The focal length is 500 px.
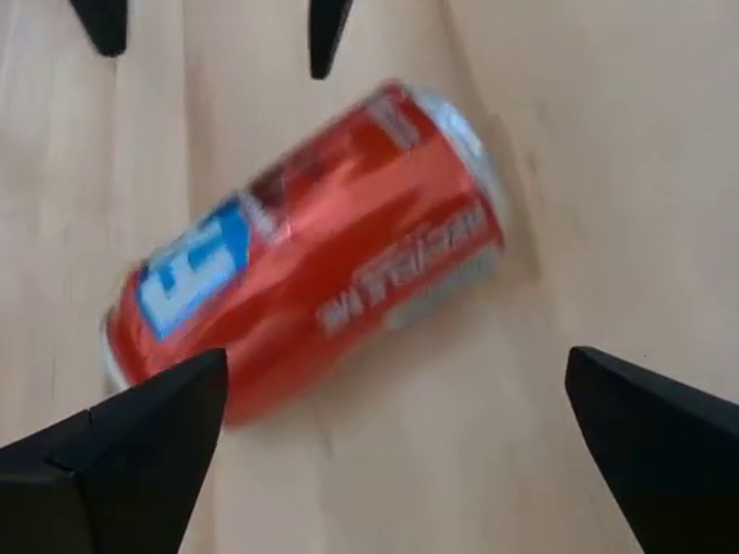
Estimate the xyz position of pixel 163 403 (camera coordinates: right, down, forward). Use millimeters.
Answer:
(-32, 20, 76)

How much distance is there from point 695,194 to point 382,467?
141 millimetres

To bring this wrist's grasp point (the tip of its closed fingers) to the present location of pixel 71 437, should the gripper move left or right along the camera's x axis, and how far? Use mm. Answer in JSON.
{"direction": "left", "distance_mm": 47}

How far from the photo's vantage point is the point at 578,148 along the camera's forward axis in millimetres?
189

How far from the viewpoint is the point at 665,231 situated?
0.170m

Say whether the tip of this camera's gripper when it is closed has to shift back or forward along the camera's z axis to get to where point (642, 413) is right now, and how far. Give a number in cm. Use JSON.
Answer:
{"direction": "back", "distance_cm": 2.6}

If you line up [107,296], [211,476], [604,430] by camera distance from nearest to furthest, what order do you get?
[604,430] < [211,476] < [107,296]

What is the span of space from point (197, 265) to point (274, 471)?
3.21 inches

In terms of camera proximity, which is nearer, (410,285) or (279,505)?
(410,285)

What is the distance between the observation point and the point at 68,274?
239 mm

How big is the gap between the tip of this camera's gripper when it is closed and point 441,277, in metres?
0.052

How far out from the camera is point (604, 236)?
175 millimetres

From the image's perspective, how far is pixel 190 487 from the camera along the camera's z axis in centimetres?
8.6

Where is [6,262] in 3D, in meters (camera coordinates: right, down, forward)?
(-0.191, -0.008, 0.254)

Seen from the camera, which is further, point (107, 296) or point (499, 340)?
point (107, 296)

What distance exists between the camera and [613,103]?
0.627 ft

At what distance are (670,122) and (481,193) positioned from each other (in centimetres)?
9.2

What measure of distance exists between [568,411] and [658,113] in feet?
0.377

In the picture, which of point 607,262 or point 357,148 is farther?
point 607,262

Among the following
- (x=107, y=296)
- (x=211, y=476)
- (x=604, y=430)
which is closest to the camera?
(x=604, y=430)

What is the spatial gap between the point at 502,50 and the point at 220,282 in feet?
0.513

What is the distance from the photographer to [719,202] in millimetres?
169

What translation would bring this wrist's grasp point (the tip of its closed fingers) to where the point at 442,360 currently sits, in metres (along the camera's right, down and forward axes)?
(0.018, 0.010, 0.066)

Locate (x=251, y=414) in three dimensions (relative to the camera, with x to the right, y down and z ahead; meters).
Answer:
(-0.038, 0.045, 0.160)

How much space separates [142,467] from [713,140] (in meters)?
0.201

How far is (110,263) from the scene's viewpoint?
0.766ft

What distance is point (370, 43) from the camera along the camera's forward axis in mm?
236
